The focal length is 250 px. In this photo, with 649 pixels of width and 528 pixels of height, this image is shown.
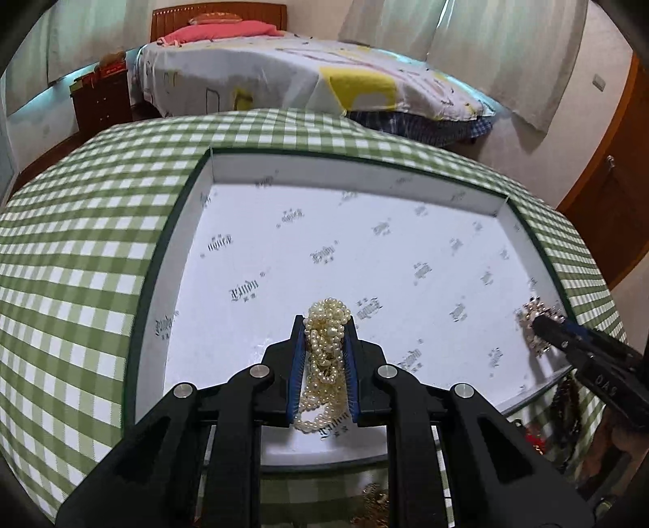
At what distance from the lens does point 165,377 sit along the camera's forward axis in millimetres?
104

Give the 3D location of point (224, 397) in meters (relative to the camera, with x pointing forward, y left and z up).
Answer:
(0.063, 0.030, -0.041)

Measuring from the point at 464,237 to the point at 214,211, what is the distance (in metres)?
0.231

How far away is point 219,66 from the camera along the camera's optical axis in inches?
18.64

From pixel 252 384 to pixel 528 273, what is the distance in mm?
288

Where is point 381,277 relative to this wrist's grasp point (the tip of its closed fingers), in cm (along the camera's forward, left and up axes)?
(4.2, -4.0, 2.4)

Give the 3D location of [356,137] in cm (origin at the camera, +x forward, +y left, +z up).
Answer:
(29.0, -4.0, 15.8)

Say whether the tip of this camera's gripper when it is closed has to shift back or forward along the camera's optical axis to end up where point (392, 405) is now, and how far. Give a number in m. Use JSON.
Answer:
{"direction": "back", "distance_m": 0.065}

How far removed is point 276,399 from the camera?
0.225ft

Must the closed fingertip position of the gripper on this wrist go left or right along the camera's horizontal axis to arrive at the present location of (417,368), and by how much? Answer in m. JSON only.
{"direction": "right", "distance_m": 0.057}

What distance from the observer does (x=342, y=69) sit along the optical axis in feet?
1.216

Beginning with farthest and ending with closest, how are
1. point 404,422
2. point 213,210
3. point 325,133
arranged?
point 325,133, point 213,210, point 404,422

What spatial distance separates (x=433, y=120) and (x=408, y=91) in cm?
23.2

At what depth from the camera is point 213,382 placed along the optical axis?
0.364ft

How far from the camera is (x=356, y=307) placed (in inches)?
6.11

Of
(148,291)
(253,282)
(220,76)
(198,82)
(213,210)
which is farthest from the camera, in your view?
(198,82)

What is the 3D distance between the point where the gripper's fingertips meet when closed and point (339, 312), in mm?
12

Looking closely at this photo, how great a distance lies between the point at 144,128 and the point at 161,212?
0.690ft

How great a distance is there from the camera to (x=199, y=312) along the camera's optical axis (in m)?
0.132

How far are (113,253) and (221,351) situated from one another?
0.121 metres

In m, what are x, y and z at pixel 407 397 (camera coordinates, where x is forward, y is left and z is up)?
(0.065, -0.025, -0.041)

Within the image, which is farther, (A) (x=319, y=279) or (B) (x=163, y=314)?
(A) (x=319, y=279)

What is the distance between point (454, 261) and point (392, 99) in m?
0.453

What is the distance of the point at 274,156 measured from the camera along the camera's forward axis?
0.638ft

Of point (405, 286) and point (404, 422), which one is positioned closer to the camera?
point (404, 422)

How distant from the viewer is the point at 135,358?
0.266ft

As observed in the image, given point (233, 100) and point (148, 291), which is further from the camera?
point (233, 100)
